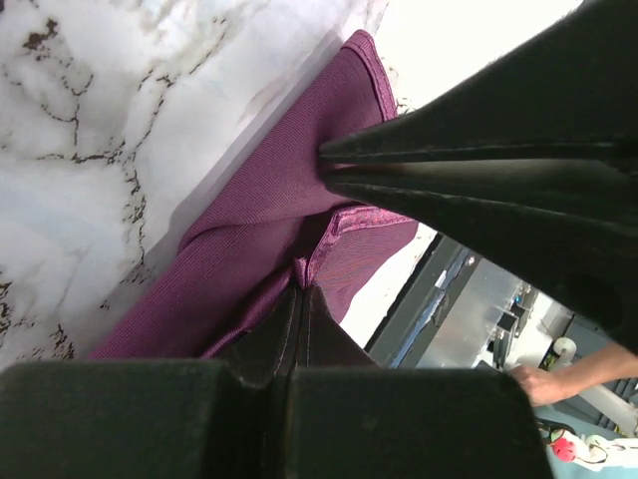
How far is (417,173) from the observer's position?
0.304ft

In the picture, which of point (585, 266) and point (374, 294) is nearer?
point (585, 266)

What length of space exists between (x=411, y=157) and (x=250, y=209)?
0.048 meters

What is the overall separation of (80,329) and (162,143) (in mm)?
51

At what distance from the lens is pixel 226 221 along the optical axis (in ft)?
0.355

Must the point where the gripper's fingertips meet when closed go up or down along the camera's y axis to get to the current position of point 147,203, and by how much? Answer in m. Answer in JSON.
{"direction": "up", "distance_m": 0.029}

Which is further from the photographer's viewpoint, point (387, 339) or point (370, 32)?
point (387, 339)

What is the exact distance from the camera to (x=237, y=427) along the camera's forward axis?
4.5cm

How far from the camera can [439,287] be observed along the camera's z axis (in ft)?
1.096

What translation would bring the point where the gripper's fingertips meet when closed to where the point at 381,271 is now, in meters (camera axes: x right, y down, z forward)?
(0.041, -0.003, 0.075)

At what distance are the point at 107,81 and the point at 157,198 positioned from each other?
0.095 feet

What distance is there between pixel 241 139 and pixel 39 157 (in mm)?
49

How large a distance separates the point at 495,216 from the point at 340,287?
104 millimetres

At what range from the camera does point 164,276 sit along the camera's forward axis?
105mm

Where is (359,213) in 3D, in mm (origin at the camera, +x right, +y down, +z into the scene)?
(14, -11, 140)

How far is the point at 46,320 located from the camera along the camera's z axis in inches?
3.51

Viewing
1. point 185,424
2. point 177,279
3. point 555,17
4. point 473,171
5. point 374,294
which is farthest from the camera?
point 555,17

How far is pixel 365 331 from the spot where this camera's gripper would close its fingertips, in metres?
0.107

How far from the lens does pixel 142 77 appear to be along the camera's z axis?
0.272 ft

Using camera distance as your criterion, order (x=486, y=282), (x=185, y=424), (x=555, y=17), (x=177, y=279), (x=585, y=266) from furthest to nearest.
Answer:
(x=486, y=282) > (x=555, y=17) > (x=177, y=279) > (x=585, y=266) > (x=185, y=424)

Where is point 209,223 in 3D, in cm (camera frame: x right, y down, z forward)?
(-3.1, -0.6, 10.7)

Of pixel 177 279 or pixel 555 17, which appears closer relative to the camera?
pixel 177 279

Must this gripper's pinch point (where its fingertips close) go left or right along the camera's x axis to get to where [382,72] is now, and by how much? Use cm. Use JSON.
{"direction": "right", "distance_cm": 2.6}

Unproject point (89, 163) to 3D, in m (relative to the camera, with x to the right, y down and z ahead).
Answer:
(-0.049, -0.017, 0.082)

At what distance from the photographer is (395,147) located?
3.37 inches

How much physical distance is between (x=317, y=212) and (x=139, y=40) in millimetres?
70

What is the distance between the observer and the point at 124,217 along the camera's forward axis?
0.093 meters
